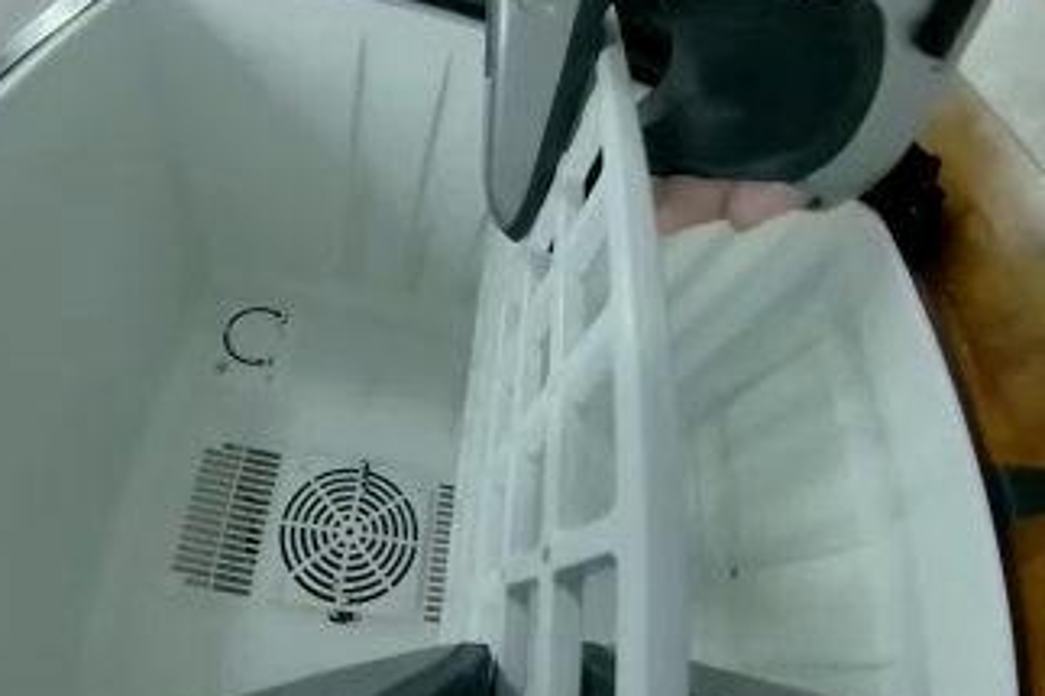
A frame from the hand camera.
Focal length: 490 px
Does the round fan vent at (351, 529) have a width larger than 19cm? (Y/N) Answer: N
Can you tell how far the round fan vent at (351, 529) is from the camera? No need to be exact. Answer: Estimated at 29cm.
